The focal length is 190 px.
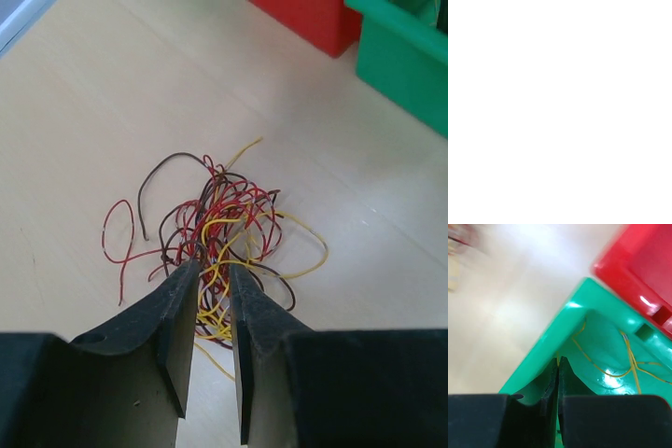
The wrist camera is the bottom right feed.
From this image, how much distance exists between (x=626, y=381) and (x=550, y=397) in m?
0.11

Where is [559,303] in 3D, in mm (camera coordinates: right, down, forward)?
(0, -29, 165)

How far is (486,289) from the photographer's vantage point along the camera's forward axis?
0.580ft

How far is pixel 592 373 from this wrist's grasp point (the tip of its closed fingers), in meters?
0.04

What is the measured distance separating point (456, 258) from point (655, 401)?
202 mm

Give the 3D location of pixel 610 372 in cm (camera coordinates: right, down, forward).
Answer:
(4.6, 3.4, 16.5)

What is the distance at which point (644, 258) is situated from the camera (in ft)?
0.45

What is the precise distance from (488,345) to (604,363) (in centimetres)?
11.9

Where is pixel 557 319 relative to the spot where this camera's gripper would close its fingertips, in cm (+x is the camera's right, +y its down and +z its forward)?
(-0.1, -3.1, -3.0)

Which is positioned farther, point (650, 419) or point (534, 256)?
point (534, 256)

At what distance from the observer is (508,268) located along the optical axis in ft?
0.55

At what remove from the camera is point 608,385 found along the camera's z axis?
16.9 centimetres

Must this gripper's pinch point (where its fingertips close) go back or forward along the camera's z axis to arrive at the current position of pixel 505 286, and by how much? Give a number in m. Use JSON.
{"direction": "forward", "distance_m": 0.023}

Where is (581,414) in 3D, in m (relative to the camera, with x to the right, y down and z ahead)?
(0.004, 0.013, 0.031)

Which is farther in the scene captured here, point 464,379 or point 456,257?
point 464,379

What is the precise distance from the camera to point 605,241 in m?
0.14

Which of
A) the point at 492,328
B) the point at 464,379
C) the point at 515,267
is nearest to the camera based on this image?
the point at 515,267

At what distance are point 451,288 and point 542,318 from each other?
3.78 inches

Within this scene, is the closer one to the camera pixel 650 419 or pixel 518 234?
pixel 650 419

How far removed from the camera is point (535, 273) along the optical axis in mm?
163

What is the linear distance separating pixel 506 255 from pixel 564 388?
134 mm

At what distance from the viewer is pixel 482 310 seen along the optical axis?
0.18 metres

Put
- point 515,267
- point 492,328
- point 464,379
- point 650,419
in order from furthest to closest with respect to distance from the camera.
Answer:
point 464,379
point 492,328
point 515,267
point 650,419

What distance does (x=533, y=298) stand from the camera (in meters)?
0.17

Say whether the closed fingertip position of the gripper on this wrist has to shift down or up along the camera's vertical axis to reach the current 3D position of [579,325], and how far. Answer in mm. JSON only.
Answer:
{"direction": "up", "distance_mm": 29}

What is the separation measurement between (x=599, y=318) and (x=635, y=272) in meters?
0.04

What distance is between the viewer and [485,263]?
0.559ft
